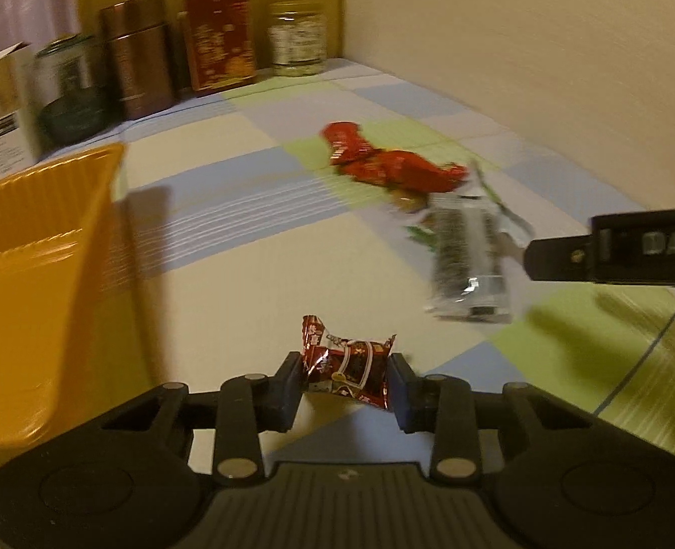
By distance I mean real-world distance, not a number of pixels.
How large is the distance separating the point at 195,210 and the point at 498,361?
0.831 ft

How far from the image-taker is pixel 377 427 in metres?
0.16

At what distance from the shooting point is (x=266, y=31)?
583mm

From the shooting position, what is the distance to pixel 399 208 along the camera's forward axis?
0.948 ft

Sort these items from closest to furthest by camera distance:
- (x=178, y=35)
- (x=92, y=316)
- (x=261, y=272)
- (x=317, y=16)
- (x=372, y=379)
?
1. (x=372, y=379)
2. (x=92, y=316)
3. (x=261, y=272)
4. (x=178, y=35)
5. (x=317, y=16)

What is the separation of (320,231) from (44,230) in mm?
262

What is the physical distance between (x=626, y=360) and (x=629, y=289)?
0.07 meters

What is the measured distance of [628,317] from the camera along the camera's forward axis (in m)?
0.20

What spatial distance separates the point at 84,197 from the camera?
0.897 feet

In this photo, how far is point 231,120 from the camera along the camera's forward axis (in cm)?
44.4

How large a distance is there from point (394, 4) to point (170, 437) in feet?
2.23

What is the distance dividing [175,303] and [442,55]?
513mm

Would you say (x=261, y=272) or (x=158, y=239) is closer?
(x=261, y=272)

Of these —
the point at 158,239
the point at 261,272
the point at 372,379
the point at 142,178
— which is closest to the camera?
the point at 372,379

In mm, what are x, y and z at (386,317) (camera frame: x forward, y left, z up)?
(212, -28, -25)

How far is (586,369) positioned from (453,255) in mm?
108

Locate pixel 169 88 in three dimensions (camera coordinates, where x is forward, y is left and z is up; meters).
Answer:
(0.494, 0.266, 0.291)

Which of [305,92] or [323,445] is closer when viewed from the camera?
[323,445]

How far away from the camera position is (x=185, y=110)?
48.9 centimetres

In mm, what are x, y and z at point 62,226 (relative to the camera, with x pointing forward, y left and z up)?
(275, 253, 43)

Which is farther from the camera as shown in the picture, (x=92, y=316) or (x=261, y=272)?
(x=261, y=272)

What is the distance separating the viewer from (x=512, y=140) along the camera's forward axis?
405mm

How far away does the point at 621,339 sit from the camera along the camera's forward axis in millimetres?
190
